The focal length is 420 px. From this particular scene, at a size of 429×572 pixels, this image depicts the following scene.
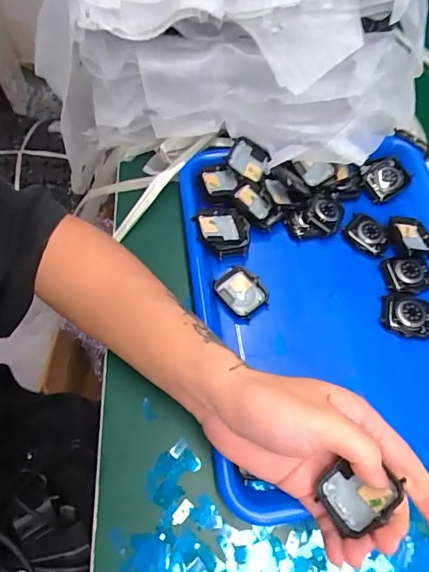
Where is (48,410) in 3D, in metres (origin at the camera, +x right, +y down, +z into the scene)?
(-0.204, 0.152, 0.509)

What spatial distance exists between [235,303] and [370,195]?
7.33 inches

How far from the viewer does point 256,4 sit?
0.332 metres

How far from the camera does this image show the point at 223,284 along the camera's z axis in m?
0.378

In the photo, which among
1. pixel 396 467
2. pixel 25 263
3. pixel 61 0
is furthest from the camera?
pixel 61 0

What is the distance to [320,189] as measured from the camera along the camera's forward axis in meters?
0.421

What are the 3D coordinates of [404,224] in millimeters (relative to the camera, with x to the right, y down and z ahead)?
(187, -61, 410)

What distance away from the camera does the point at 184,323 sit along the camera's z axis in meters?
0.297

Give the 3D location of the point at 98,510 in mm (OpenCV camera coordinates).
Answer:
(-86, 166, 309)

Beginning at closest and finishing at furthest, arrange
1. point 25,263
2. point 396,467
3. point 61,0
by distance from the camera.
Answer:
point 396,467
point 25,263
point 61,0

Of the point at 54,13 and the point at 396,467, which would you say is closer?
the point at 396,467

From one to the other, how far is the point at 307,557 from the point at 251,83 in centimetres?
39.2

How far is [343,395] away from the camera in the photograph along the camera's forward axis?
0.255 m

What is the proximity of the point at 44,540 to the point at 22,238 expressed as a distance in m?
0.269

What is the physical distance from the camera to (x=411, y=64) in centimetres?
37.7

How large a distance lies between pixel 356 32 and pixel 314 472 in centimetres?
34.3

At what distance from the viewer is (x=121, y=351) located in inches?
12.67

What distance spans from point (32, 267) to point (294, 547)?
289mm

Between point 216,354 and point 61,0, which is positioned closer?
point 216,354

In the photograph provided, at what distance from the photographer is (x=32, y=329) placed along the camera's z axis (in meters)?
1.004

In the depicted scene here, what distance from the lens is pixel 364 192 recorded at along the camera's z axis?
1.402 ft

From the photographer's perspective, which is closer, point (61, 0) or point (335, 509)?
point (335, 509)

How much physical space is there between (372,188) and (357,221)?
1.89 inches
